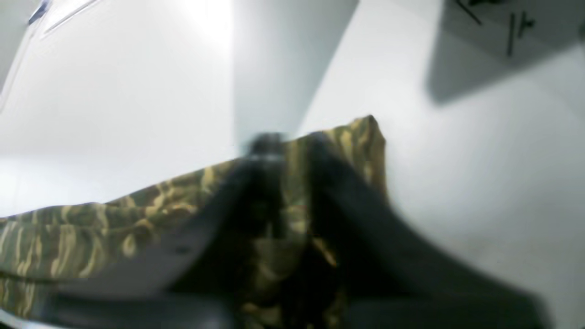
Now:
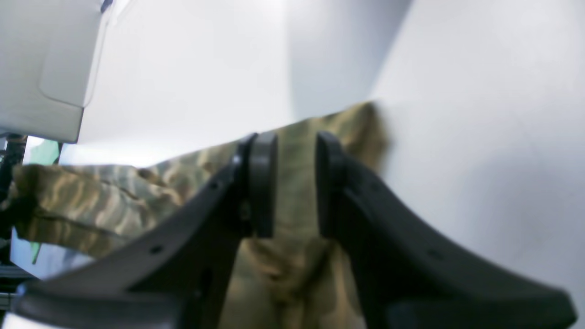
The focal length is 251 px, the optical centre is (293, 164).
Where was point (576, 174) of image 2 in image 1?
[396, 193]
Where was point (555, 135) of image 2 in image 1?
[388, 172]
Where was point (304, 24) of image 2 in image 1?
[248, 83]
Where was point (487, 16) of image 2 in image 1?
[359, 102]
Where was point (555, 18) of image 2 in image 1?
[389, 110]
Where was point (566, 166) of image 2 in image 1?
[392, 189]
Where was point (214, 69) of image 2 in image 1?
[164, 102]
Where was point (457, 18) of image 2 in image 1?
[344, 101]
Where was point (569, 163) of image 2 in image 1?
[393, 187]
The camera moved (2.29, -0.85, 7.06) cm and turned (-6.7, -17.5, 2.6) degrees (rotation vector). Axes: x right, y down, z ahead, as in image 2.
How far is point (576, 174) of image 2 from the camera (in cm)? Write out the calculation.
In image 1: (396, 193)
Lens distortion: too large to triangulate
Depth by eye ~ 11.4 cm
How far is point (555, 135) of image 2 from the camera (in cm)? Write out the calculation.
In image 1: (388, 172)
Lens distortion: small
Corrected for the turn = (388, 172) rotated by (6.7, 17.5, -2.6) degrees = (491, 134)
Parallax in x = 491 - 555 = -64 px
Pixels from centre = 491 - 293 = 198 px
Depth = (focal length * move right - pixels from centre * move ahead) / parallax = (251 * 2.29 - 198 * 7.06) / (-64) = (574.79 - 1397.88) / (-64) = -823.09 / (-64) = 12.9 cm
